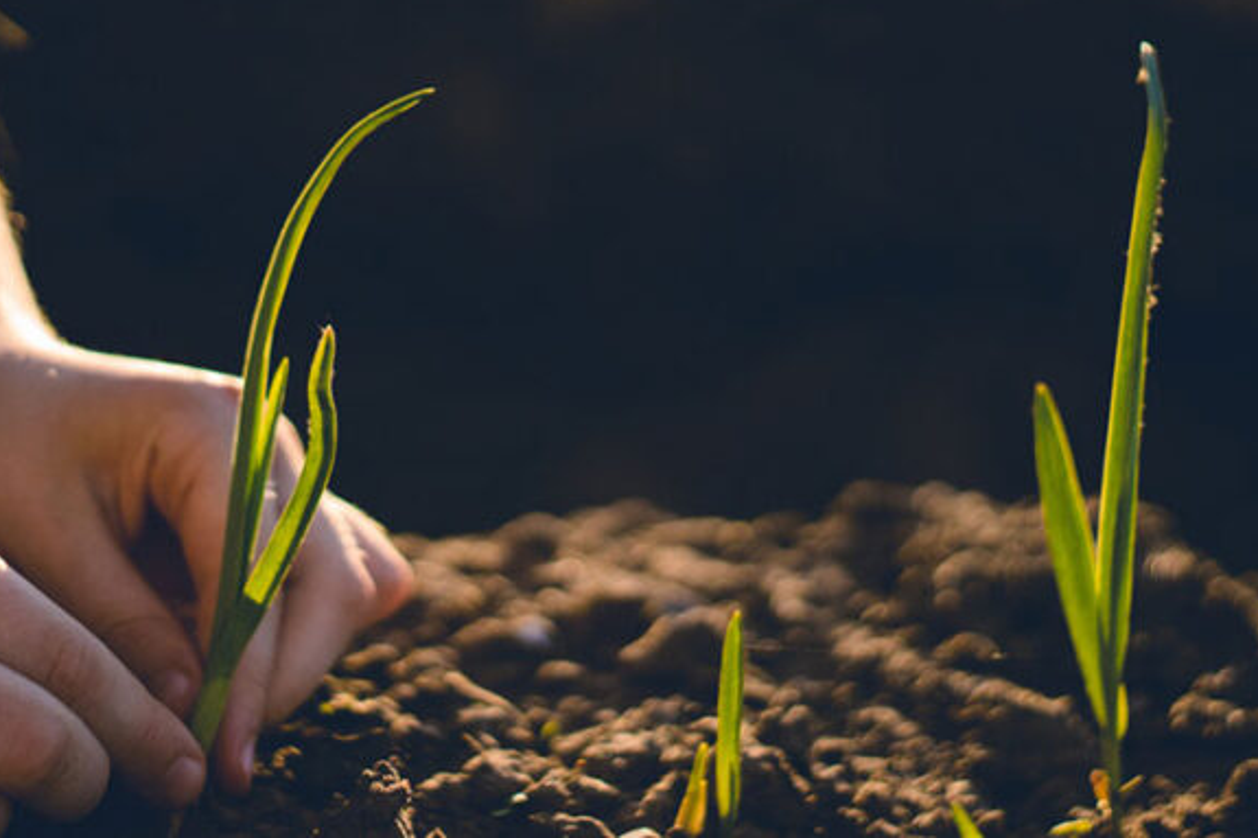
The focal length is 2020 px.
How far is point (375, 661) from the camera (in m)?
0.598
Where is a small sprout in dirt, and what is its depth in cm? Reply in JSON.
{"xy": [1119, 489], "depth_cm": 42.9}
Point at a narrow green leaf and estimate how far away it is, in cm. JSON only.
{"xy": [1132, 390], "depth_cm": 41.9}
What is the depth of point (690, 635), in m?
0.607
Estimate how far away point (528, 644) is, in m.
0.616
